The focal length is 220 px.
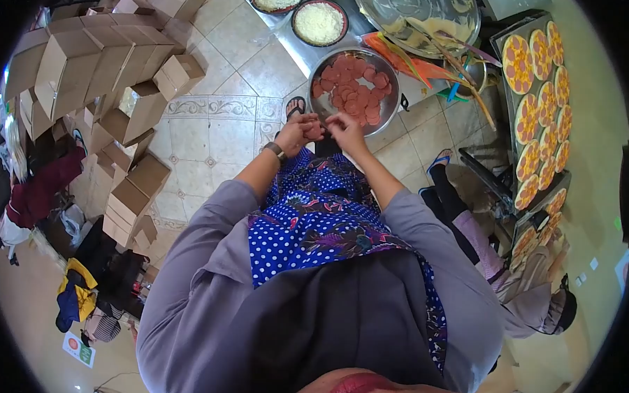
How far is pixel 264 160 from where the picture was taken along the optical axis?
0.42m

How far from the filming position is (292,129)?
1.476ft

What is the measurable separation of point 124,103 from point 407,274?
4.966 ft

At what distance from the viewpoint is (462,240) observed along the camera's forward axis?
878 mm

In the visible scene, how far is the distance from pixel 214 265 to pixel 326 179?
31.0cm

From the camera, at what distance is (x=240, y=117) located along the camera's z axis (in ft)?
3.74

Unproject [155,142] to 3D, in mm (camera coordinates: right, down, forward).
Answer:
(-1117, -376, 1166)

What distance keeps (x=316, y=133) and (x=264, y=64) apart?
750 mm

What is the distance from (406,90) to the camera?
588 millimetres

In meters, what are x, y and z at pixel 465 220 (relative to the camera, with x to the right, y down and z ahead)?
(0.819, 0.129, 0.944)

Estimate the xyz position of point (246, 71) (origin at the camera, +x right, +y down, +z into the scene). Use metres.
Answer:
(-0.369, -0.684, 0.981)

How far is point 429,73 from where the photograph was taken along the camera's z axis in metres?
0.54

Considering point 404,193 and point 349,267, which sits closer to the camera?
point 349,267

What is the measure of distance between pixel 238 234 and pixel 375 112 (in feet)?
1.81

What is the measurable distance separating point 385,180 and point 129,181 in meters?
1.25

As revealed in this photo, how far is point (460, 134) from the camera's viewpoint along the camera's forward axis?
1.21 metres

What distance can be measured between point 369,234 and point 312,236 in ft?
0.20

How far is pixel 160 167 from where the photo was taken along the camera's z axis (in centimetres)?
127.5

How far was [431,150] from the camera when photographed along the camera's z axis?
1293mm
